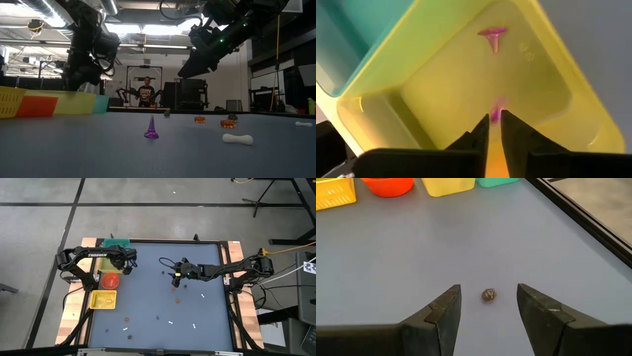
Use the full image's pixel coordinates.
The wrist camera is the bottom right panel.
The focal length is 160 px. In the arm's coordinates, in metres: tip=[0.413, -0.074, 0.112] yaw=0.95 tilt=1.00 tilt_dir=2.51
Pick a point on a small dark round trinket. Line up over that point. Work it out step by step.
Small dark round trinket: at (488, 295)
Where the gripper would land: (481, 337)
Gap right in the image: about 0.012 m
Gap up in the image: about 0.054 m
Image right, in the arm's axes = (cos(yaw), sin(yaw)) = (cos(0.95), sin(0.95)) = (0.582, 0.813)
Image up, in the arm's axes = (-sin(yaw), cos(yaw)) = (-0.813, 0.582)
Move = gap right * image right + gap up * image up = 0.012 * (0.582, 0.813) + 0.054 * (-0.813, 0.582) = (-0.037, 0.041) m
New position = tip + move = (0.413, -0.074) + (-0.037, 0.041) = (0.376, -0.033) m
Length of the move = sqrt((-0.037)^2 + 0.041^2) = 0.055 m
Already lined up (within 0.02 m)? 0.055 >= 0.02, so no
